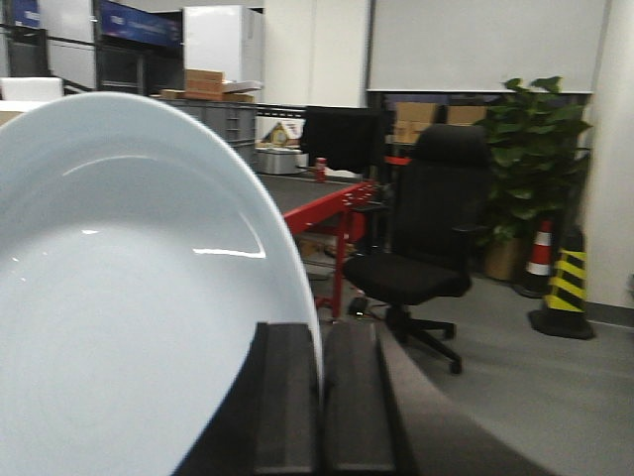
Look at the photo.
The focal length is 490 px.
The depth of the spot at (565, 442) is 1.8 m.
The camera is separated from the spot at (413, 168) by 2.5 m.
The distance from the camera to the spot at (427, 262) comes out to 2.4 m.
